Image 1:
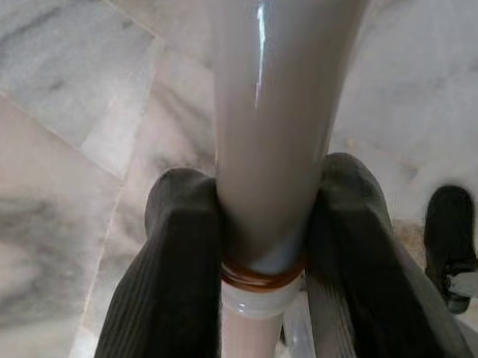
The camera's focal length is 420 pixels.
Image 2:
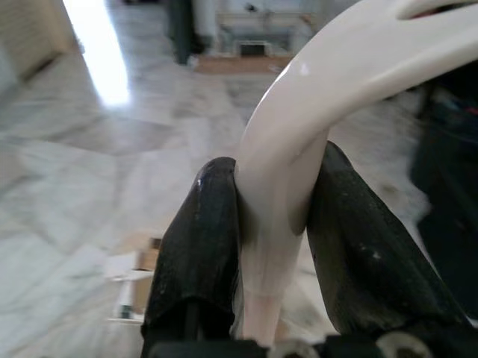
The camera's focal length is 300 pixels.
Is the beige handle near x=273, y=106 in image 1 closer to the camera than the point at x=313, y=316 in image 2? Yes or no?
Yes.

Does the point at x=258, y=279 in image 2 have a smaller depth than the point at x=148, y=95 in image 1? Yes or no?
Yes.

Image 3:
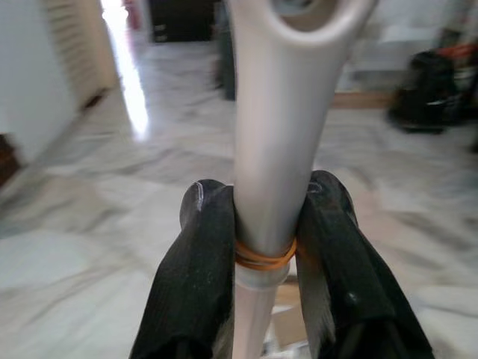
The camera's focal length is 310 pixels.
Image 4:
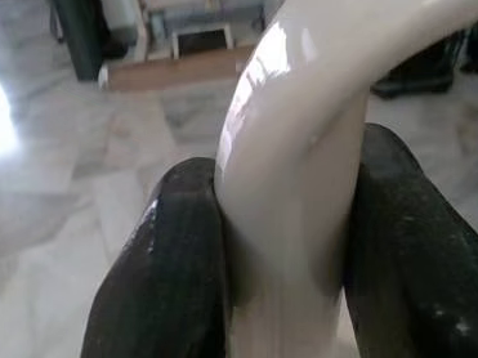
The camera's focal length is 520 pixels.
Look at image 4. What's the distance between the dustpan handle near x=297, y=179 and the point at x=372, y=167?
1.7 centimeters.

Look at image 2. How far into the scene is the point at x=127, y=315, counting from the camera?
77.1 centimeters.

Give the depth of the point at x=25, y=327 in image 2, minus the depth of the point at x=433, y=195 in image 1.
14.0 centimeters.

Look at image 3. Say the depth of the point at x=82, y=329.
82.6 centimeters.

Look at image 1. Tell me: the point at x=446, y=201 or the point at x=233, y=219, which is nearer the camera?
The point at x=233, y=219.

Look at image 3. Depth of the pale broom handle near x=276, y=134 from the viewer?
6.6 centimeters.

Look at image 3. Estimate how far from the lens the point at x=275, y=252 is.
9.0 centimeters.

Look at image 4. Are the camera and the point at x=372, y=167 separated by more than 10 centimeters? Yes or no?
No.

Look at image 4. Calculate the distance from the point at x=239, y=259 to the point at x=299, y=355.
3.2 centimeters.

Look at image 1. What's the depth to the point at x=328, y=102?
7.0 centimeters.

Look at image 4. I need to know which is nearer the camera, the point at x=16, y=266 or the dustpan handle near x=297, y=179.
The dustpan handle near x=297, y=179.

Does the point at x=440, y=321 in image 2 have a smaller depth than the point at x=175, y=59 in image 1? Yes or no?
Yes.

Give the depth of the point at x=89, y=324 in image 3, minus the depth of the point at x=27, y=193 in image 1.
21.4 centimeters.

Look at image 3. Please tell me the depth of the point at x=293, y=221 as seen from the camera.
8.5 centimeters.

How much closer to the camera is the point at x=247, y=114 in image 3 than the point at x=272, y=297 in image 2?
4.5 centimeters.

